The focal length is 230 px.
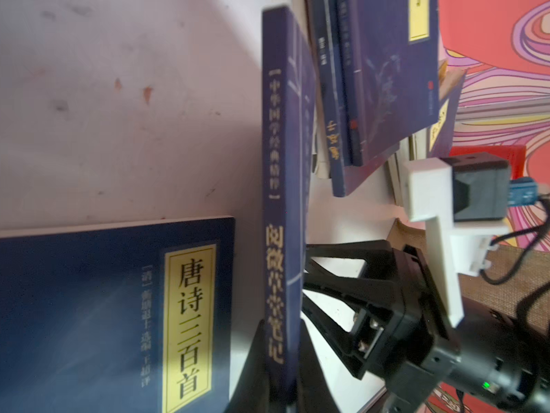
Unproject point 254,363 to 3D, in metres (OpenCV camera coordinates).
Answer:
(-0.006, 0.045, 0.071)

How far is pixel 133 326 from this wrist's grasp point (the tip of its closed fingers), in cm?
7.3

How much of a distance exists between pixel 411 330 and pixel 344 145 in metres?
0.13

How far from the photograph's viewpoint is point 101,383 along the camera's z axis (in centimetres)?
10.8

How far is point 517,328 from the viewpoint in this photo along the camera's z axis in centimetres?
16.1

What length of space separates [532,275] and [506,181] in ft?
0.89

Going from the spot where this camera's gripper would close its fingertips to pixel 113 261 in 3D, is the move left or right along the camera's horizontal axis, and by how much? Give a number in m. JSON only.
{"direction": "left", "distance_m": 0.074}

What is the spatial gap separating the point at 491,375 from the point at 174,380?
0.20 meters

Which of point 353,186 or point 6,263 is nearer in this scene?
point 6,263

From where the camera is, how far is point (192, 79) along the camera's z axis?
0.418 feet

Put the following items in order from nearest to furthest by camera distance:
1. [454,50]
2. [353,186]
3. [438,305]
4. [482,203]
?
[482,203] → [438,305] → [353,186] → [454,50]

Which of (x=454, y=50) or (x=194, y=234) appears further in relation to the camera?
(x=454, y=50)

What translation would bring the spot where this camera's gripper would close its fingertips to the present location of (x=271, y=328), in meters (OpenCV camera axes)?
(-0.002, -0.019, -0.034)

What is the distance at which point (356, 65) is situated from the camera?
0.544 ft

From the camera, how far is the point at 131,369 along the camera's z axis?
0.384ft

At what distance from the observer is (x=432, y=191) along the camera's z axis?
132 mm

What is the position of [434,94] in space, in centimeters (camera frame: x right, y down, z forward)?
(16.6, -10.9, 23.6)

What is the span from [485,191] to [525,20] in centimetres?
62.2

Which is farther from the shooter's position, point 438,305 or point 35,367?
point 438,305

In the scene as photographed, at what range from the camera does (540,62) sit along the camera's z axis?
1.738 ft

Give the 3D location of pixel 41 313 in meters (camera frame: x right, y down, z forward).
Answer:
(-0.091, 0.039, 0.091)

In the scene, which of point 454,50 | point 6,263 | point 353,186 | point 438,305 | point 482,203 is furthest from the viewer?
point 454,50

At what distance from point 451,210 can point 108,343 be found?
0.19 m

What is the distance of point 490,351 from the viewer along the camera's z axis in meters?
0.15

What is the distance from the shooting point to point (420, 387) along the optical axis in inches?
5.50

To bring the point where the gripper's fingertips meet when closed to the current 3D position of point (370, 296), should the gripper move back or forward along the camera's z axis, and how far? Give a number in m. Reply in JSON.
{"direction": "forward", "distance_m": 0.055}

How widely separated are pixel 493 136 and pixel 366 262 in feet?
2.68
